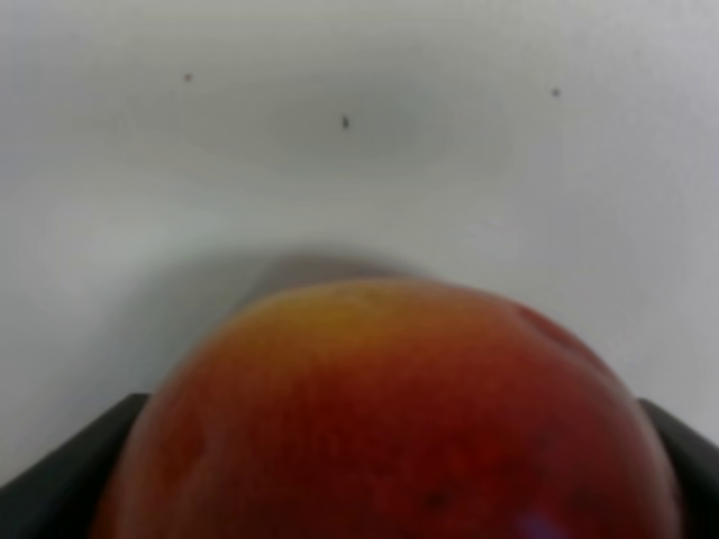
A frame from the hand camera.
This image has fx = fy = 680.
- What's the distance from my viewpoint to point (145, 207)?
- Approximately 4.6 inches.
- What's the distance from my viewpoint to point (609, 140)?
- Approximately 4.3 inches.
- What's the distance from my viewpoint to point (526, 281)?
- Approximately 4.7 inches.
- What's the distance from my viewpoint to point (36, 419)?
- Approximately 5.2 inches.
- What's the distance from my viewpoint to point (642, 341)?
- Approximately 4.8 inches.
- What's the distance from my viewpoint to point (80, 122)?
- Approximately 4.4 inches.
